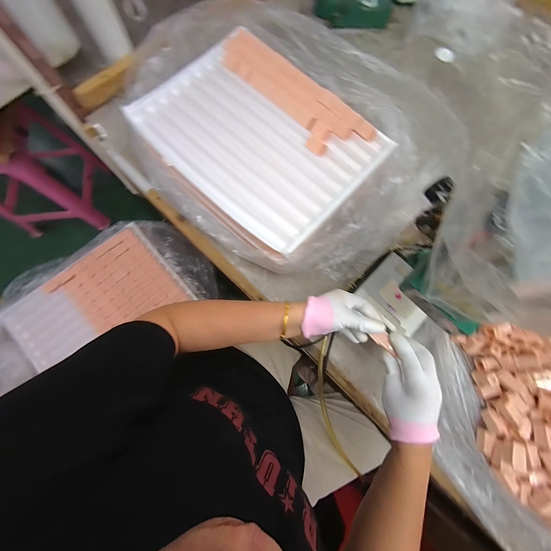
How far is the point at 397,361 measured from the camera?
0.34m

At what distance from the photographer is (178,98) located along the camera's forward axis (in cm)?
45.0

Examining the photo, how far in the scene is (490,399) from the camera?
0.44 m

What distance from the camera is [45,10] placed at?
424 mm

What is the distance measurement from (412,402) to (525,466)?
0.972 feet

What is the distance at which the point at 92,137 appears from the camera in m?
0.56

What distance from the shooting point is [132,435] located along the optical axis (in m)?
0.18

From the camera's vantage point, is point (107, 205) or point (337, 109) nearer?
point (337, 109)

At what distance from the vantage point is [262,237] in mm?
387

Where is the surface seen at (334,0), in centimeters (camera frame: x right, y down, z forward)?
(16.0, -74.6, 64.4)

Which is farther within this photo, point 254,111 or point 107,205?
point 107,205

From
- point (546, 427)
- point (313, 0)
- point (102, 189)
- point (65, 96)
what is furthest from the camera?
point (102, 189)

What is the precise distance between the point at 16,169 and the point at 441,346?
1420 millimetres

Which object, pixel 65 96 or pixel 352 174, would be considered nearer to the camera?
pixel 352 174

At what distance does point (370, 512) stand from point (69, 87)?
92.6 centimetres

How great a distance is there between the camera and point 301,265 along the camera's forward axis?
0.43 metres

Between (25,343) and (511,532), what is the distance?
3.567 feet

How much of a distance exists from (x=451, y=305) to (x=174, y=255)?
0.67m

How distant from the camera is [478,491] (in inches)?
15.73

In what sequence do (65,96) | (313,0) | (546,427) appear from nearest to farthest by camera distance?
(546,427), (65,96), (313,0)

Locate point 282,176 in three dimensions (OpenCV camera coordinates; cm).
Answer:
(1.2, -17.2, 41.3)

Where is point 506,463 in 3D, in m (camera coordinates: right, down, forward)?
(0.376, 0.307, 0.386)

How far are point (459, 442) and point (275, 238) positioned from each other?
489 mm
